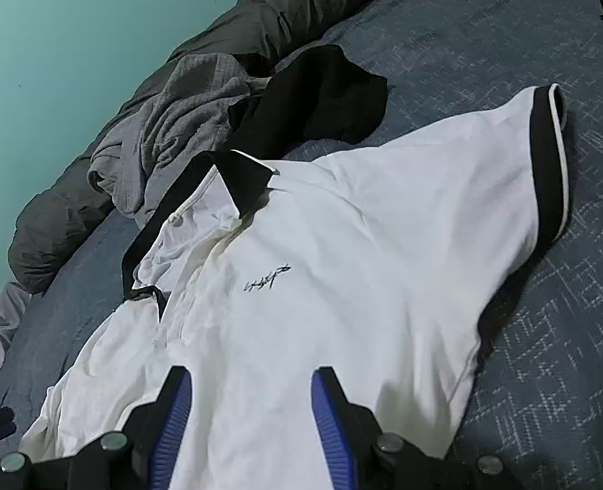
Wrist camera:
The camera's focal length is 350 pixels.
camera-to-black garment @ (324, 90) distance ... 322 mm
nearest to cam (point (346, 85)|the shirt @ (337, 267)) ... the shirt @ (337, 267)
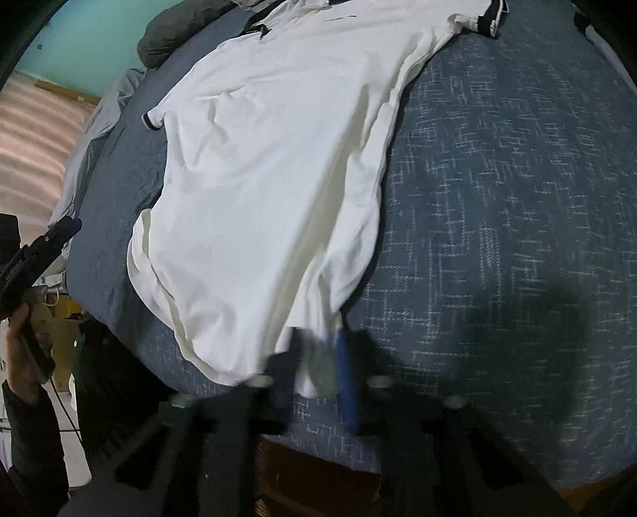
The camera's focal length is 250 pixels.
camera-to-shirt @ (259, 179) distance ... 192 mm
nearest to cam (point (300, 140)|point (172, 342)) ... point (300, 140)
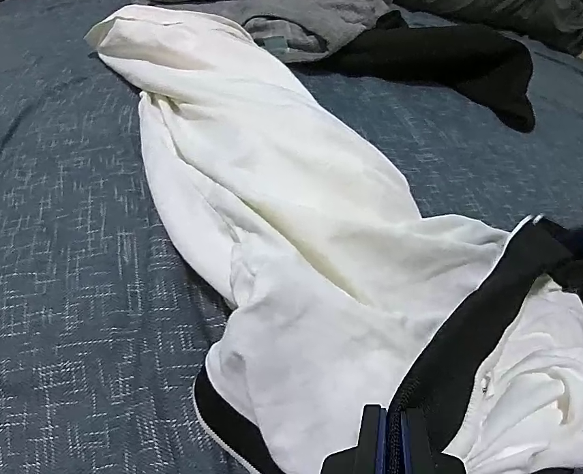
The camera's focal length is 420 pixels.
camera-to-white garment @ (287, 224) distance ... 186 mm
nearest to cam (point (386, 252)|point (361, 39)) ... point (386, 252)
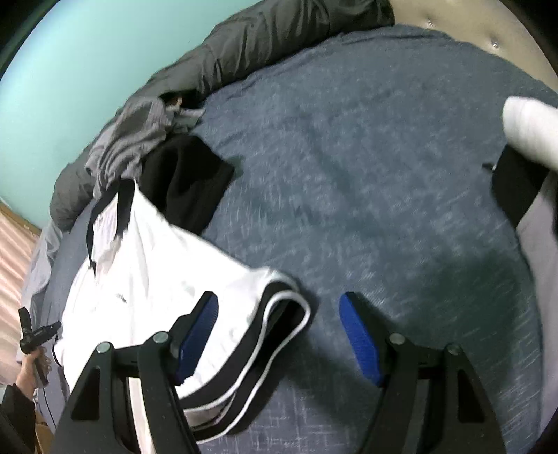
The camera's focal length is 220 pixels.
camera-to-bunched black-and-white hem @ (276, 321) distance ... 120 mm
nearest to cam (point (302, 265)|point (136, 325)) ... point (302, 265)
